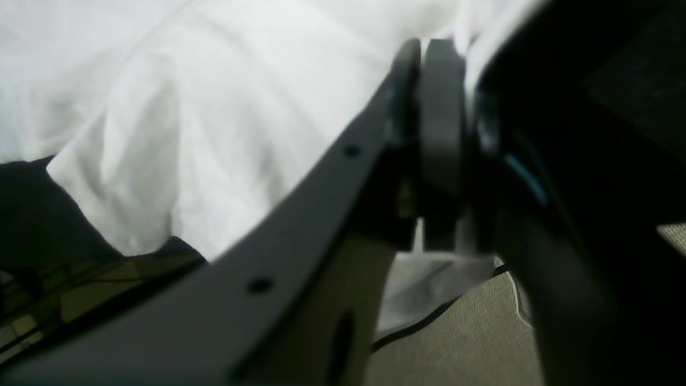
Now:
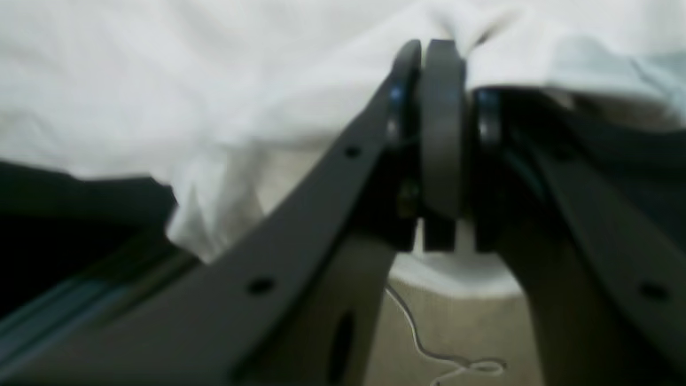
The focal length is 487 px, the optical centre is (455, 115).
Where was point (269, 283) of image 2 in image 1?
on the gripper
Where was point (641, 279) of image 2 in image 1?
on the gripper
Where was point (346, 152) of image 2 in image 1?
on the gripper
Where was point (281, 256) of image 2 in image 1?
on the gripper
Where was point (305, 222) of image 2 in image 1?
on the gripper
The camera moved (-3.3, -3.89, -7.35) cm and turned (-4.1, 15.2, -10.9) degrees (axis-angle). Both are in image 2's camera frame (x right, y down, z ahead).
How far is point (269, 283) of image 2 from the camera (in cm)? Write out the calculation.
In image 1: it moves with the camera, so can't triangulate
Estimated depth ≈ 6.0 cm
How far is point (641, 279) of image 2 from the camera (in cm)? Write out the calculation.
In image 1: it moves with the camera, so can't triangulate
Estimated depth ≈ 6.0 cm
